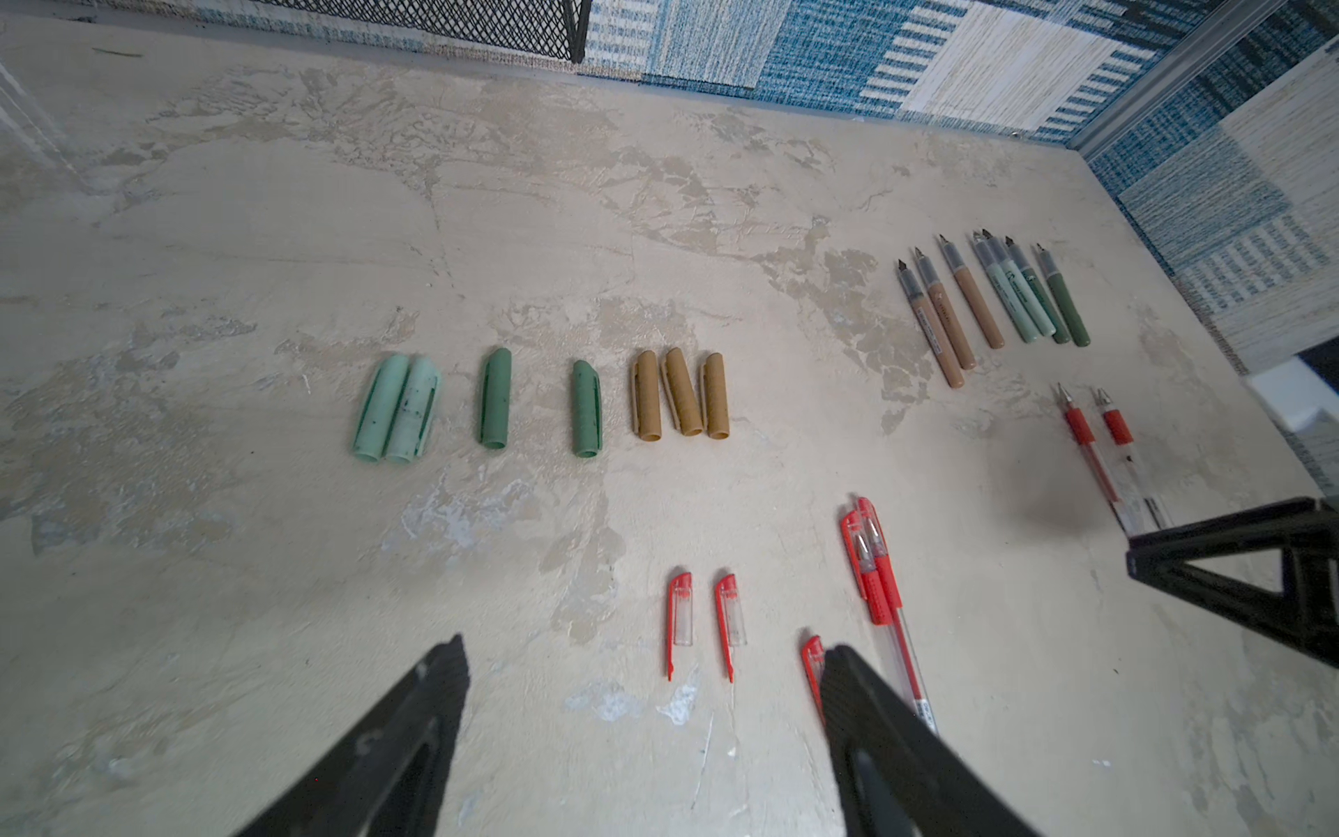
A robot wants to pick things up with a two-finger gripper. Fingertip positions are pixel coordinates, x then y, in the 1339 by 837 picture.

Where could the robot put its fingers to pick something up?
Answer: [[642, 342], [649, 462]]

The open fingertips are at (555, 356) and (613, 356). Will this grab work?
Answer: No

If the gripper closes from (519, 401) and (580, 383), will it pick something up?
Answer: No

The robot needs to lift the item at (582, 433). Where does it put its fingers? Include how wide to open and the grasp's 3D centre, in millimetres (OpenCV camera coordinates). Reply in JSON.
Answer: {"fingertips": [[557, 410], [617, 412]], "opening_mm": 39, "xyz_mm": [-35, 4, 297]}

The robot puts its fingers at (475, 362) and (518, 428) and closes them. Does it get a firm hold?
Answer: No

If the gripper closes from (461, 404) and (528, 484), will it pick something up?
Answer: No

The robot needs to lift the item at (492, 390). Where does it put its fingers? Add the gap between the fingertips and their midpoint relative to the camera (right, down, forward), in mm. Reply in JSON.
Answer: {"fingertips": [[462, 398], [529, 402]], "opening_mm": 38, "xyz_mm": [-89, -2, 283]}

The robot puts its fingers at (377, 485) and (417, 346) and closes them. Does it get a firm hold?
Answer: Yes

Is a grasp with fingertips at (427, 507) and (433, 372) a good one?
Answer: No

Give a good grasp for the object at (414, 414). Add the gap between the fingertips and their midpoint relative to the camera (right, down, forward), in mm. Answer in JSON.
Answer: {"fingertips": [[391, 485], [407, 347]], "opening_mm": 80, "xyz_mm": [-137, 4, 265]}

